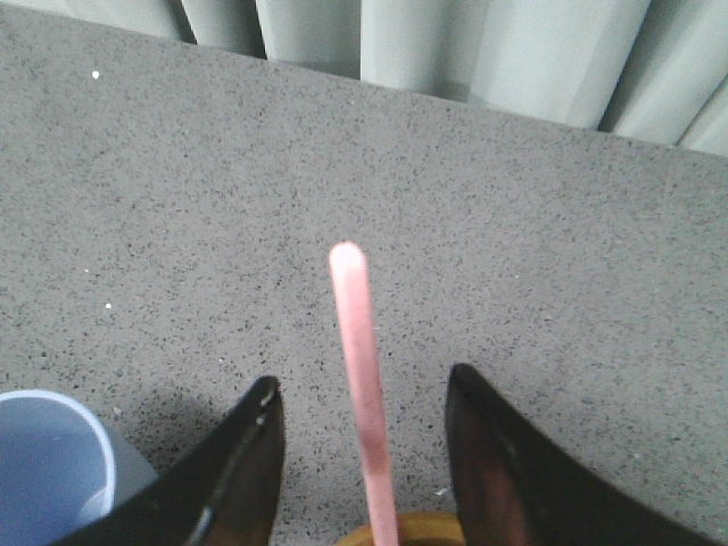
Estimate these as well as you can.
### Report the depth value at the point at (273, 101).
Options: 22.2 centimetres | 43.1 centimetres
43.1 centimetres

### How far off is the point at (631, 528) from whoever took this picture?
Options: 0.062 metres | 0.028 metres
0.062 metres

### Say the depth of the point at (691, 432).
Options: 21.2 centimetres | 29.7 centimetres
29.7 centimetres

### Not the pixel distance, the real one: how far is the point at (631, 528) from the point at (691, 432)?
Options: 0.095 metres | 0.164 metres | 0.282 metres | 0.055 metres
0.282 metres

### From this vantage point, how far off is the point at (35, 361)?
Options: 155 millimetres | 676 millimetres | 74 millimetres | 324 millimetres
324 millimetres

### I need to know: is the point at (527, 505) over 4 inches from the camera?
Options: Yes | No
No

